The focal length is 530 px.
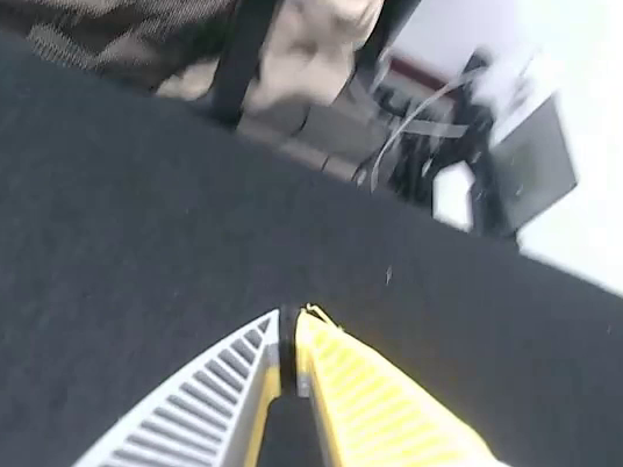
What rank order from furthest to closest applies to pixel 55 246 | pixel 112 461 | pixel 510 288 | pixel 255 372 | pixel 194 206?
pixel 510 288
pixel 194 206
pixel 55 246
pixel 255 372
pixel 112 461

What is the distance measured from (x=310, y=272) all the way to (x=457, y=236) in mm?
75

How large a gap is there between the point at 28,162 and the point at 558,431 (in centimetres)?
20.7

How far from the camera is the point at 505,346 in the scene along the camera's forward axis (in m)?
0.208

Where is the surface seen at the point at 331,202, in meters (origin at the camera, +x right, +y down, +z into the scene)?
(0.008, -0.012, 0.210)

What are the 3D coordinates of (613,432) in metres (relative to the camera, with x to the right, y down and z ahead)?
(0.119, 0.079, 0.207)

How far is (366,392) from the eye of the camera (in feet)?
0.326

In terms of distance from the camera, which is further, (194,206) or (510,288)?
(510,288)

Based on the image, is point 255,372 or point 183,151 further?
point 183,151

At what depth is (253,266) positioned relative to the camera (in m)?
0.183

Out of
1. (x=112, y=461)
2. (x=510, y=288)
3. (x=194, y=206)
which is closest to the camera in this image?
(x=112, y=461)

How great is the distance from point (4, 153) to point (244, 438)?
0.406 feet

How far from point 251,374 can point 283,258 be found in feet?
0.287

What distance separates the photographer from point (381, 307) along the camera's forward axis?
193 mm

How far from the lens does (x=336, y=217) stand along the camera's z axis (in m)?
0.206

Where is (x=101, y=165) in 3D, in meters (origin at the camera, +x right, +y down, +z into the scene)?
(-0.071, -0.023, 0.180)

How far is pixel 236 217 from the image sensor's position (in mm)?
191

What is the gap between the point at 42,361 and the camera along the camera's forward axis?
13.7cm

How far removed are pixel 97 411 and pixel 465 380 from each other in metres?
0.125

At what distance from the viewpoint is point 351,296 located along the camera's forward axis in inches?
7.52

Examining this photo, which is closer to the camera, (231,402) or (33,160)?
(231,402)

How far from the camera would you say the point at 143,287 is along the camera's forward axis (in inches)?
6.38
